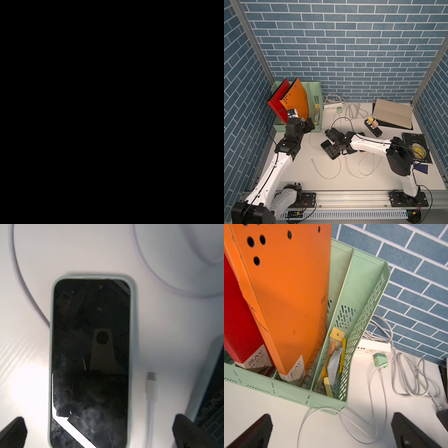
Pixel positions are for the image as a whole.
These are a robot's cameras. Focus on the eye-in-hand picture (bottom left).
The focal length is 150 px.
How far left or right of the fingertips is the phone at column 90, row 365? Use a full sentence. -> Taken left-right from the claw, the phone at column 90, row 365 is located 4 millimeters left.
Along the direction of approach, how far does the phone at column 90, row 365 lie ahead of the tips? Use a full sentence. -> In the gripper's forward direction, the gap from the tips to the phone at column 90, row 365 measures 52 millimeters.
